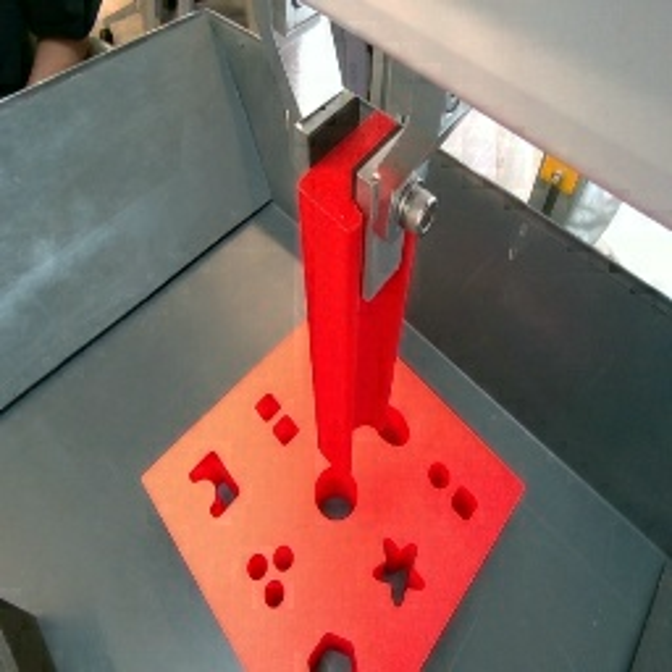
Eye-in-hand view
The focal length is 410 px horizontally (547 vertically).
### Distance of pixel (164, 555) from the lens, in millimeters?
Around 362 millimeters

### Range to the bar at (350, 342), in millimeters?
Around 152 millimeters

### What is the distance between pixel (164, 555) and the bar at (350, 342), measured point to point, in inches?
Around 11.7 inches

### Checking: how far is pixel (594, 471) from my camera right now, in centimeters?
Around 38.5 centimeters

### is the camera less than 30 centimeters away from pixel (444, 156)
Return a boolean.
False

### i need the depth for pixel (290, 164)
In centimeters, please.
Around 53.8 centimeters

